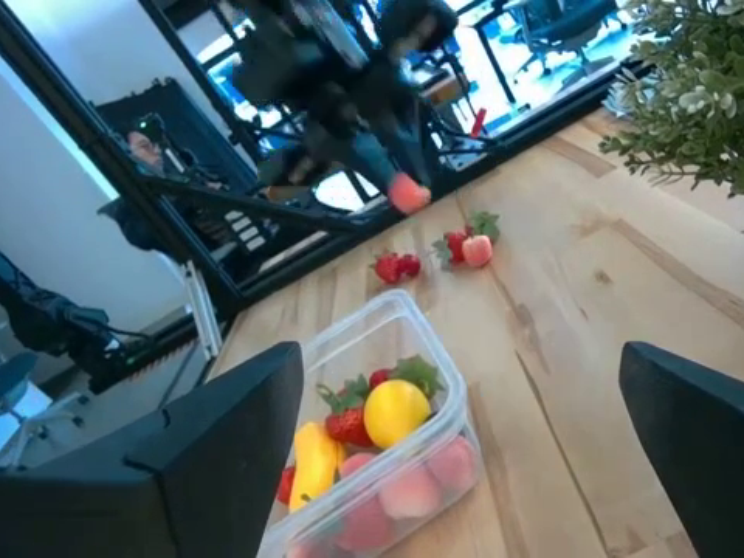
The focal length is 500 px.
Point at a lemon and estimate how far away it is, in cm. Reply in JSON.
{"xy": [394, 411], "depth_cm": 31.7}
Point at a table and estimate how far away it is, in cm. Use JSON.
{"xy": [555, 310], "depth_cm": 38.0}
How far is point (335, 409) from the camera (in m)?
0.382
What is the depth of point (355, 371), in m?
0.454
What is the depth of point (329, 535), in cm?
26.0
